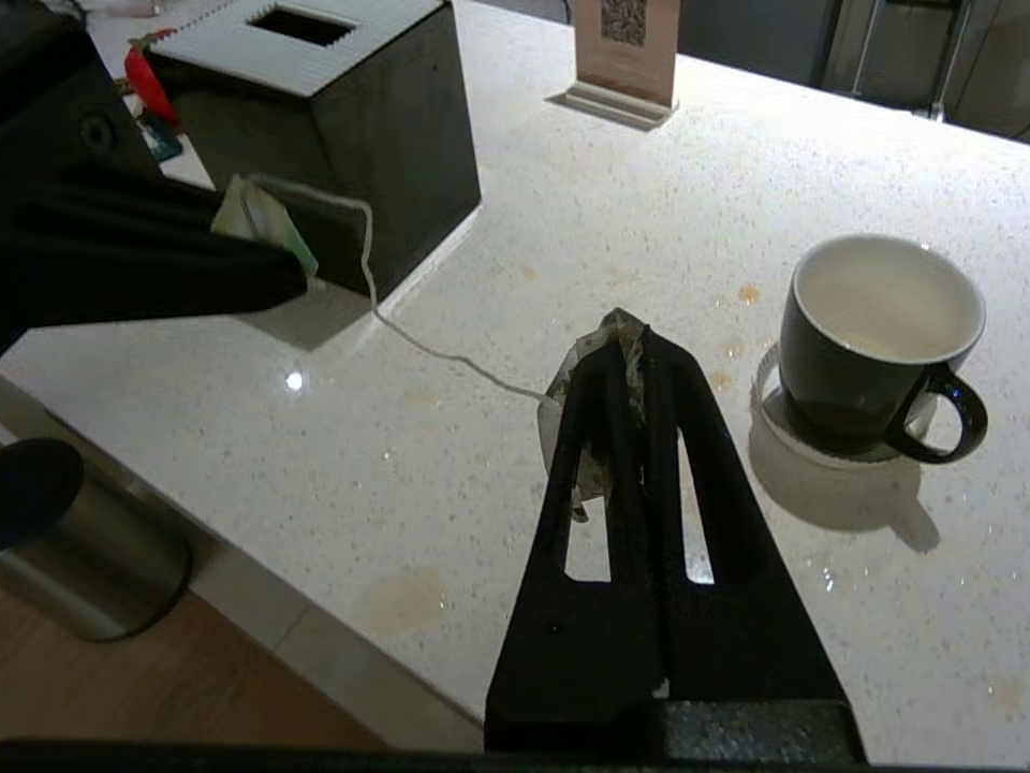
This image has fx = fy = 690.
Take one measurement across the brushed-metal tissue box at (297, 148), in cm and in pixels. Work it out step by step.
Actual size ≈ 18.5 cm
Edge pixels: (204, 163), (469, 123)
Size in the image = √((469 - 204)² + (163 - 123)²) = 268 px
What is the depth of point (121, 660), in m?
1.16
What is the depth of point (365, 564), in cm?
36.0
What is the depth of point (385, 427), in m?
0.41
